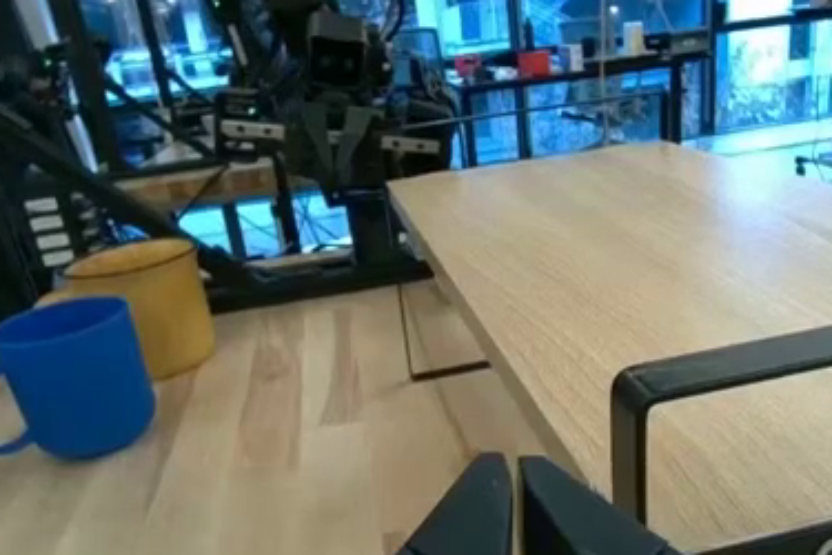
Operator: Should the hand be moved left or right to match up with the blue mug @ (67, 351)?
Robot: Left
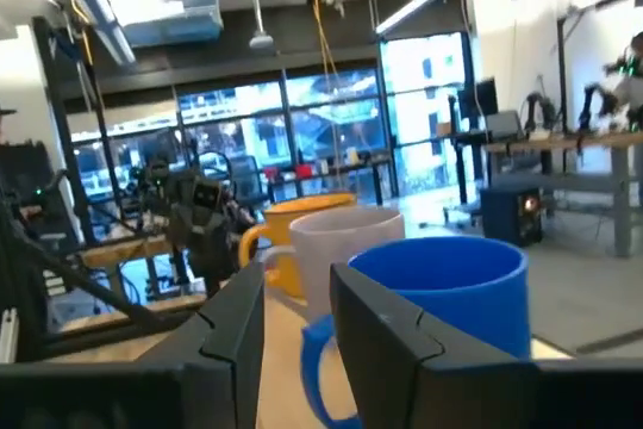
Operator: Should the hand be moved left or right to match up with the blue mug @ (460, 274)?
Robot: Right
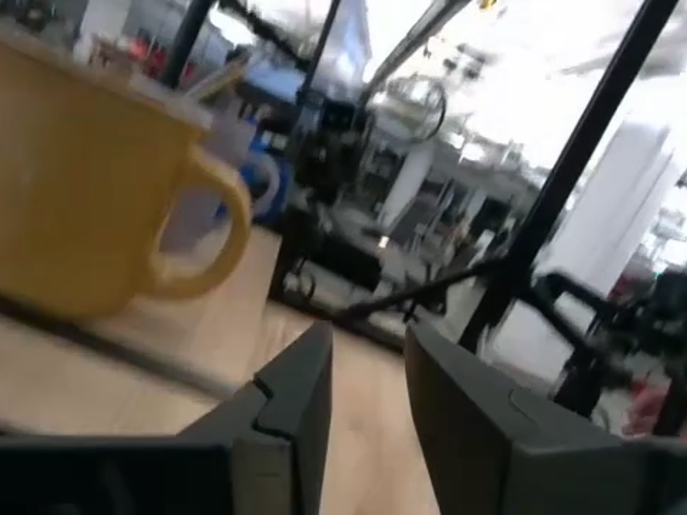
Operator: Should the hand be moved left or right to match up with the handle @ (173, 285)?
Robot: Left
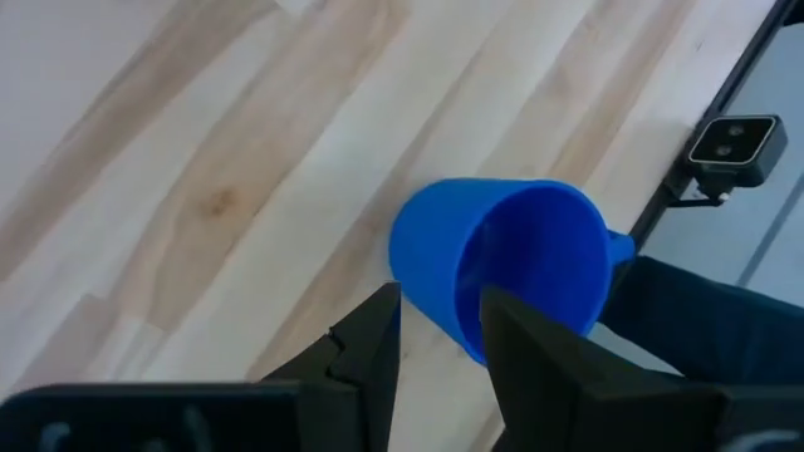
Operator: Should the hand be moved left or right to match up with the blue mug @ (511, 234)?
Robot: Right
